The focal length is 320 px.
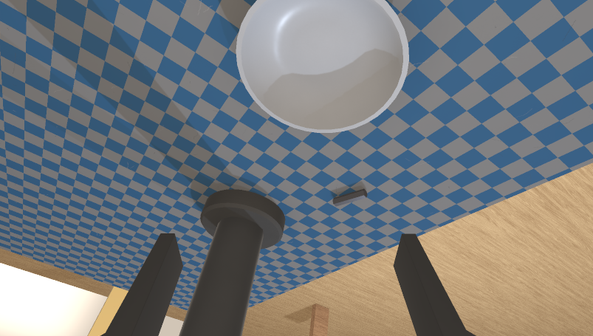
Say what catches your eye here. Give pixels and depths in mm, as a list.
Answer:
- bowl (322, 57): 202 mm

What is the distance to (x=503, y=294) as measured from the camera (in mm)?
2364

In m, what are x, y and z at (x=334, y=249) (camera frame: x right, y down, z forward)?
(0.046, 0.099, 0.390)

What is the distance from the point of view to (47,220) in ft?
1.45

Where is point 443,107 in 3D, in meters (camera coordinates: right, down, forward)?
(0.101, -0.042, 0.221)

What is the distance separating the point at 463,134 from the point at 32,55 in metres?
0.32

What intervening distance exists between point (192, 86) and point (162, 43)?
3.4 centimetres

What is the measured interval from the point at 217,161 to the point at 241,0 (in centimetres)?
14.9

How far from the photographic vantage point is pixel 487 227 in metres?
1.79

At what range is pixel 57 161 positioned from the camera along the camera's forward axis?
0.34 m

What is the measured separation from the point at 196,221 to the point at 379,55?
28.8cm

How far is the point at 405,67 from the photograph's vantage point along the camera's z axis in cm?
17.7

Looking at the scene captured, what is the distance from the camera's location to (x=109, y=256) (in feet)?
1.67

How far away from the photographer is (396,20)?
160 mm

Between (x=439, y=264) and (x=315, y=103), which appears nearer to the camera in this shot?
(x=315, y=103)

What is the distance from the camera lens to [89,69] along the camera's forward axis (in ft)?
0.79

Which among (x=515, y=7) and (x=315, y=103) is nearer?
(x=515, y=7)

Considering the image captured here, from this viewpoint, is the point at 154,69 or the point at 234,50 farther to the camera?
the point at 154,69
